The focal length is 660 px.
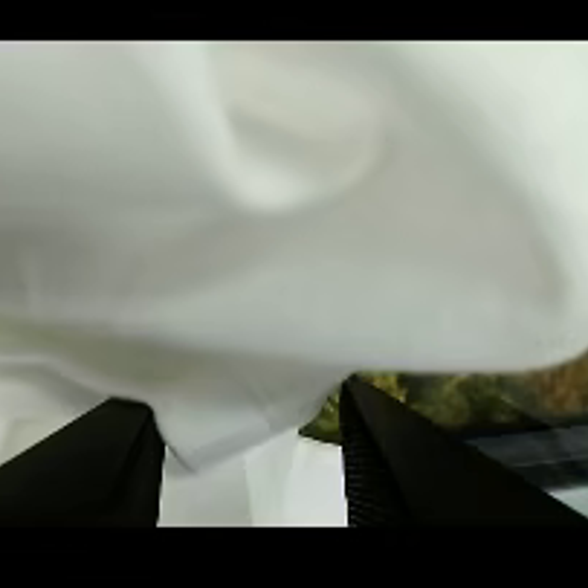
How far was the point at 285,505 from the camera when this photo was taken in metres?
0.200

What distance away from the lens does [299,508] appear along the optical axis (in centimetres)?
20.1

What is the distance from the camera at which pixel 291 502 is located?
0.656 ft

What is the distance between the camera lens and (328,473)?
20.0 centimetres
